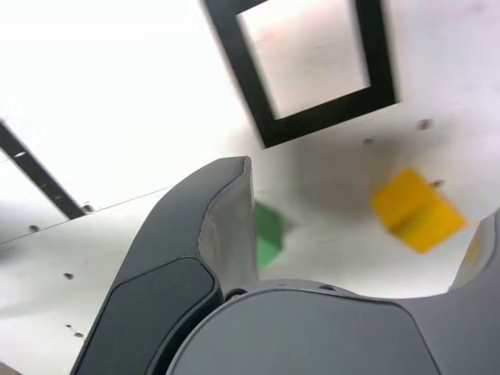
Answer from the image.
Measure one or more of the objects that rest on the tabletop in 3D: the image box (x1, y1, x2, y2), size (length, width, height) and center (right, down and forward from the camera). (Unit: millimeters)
- yellow cube: [371, 169, 467, 253]; [42, 33, 46]; [120, 15, 225] mm

